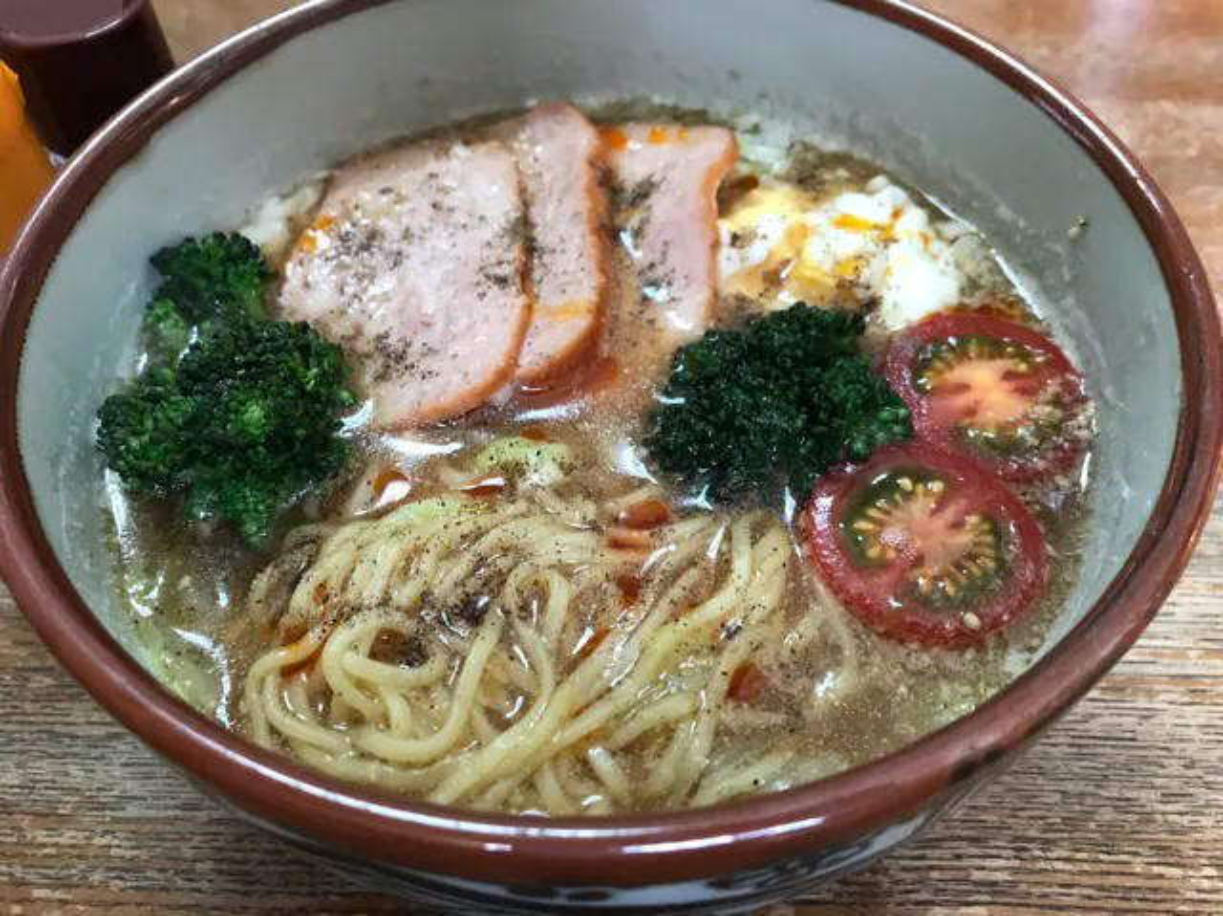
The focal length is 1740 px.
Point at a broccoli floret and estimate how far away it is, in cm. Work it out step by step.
Location: (774, 404)
Edge pixels: (648, 438), (883, 379)
Span in the image = √((883 − 648)² + (438 − 379)²) = 242 px
Physical span ≈ 4.1 cm
Depth = focal length × physical span / span in the image = 1740 × 4.1 / 242 = 29.5 cm
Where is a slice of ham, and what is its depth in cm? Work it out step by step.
Location: (419, 276)
Edge pixels: (411, 425), (430, 142)
Span in the image = √((430 − 411)² + (425 − 142)²) = 284 px
Physical span ≈ 5.3 cm
Depth = focal length × physical span / span in the image = 1740 × 5.3 / 284 = 32.5 cm
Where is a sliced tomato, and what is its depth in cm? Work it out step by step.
Location: (927, 545)
Edge pixels: (813, 500), (1042, 591)
Span in the image = √((1042 − 813)² + (591 − 500)²) = 246 px
Physical span ≈ 4.0 cm
Depth = focal length × physical span / span in the image = 1740 × 4.0 / 246 = 28.3 cm
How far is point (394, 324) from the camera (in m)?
0.324
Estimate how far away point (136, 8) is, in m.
0.354
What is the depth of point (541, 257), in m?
0.331
